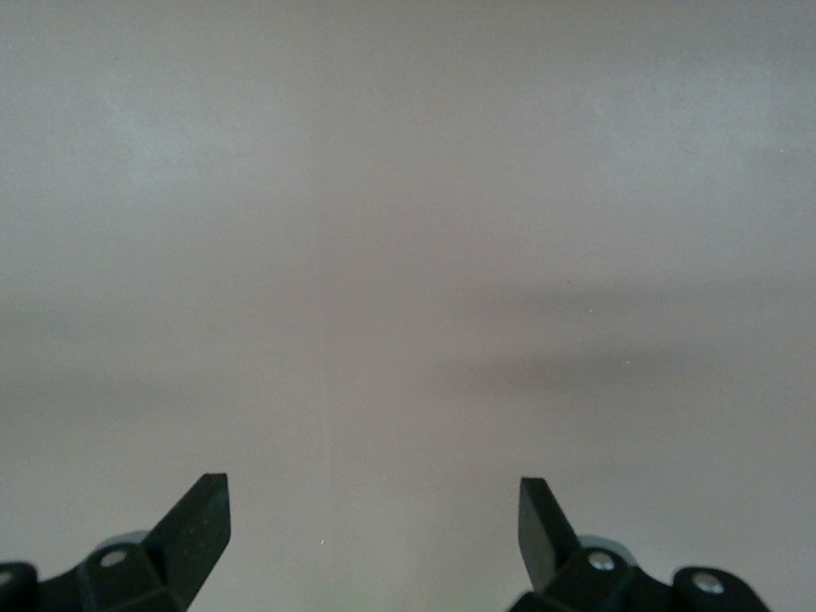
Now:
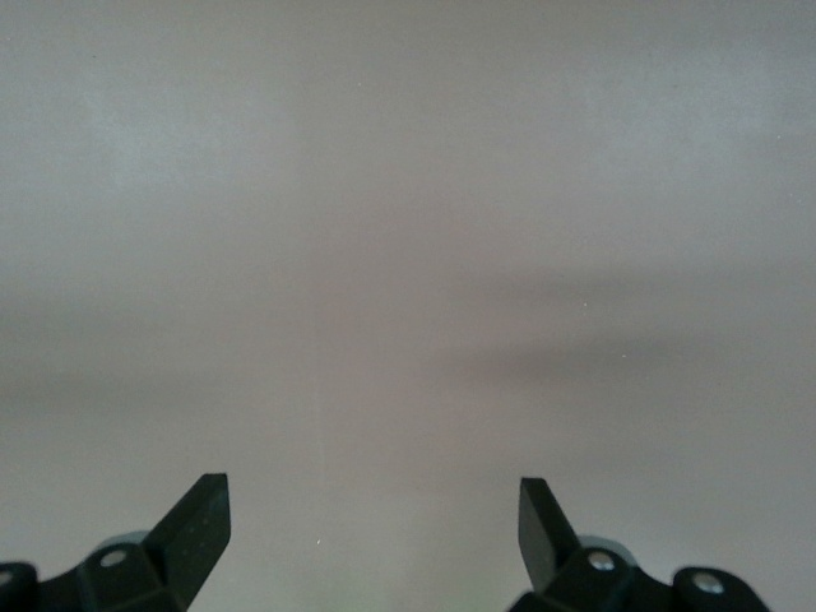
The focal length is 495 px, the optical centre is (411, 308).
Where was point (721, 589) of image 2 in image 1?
on the gripper
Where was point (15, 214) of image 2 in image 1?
[34, 211]
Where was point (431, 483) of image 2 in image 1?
[435, 484]
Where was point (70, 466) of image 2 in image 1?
[79, 460]
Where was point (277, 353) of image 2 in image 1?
[286, 353]
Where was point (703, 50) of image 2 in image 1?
[709, 64]
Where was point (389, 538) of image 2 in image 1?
[392, 538]
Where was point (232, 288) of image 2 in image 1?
[244, 288]
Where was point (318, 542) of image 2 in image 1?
[321, 541]
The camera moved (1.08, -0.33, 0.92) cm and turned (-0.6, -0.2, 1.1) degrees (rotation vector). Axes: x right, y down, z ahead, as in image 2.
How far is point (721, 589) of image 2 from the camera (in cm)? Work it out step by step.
In image 1: it moves with the camera, so can't triangulate
Depth ≈ 9.2 cm
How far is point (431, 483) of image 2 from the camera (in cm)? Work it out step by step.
In image 1: (435, 484)
Lens distortion: small
Corrected for the turn = (435, 484) rotated by (0.6, 0.2, -1.1) degrees = (440, 478)
Parallax in x = 440 - 431 = 9 px, too small to triangulate
Depth ≈ 58.9 cm
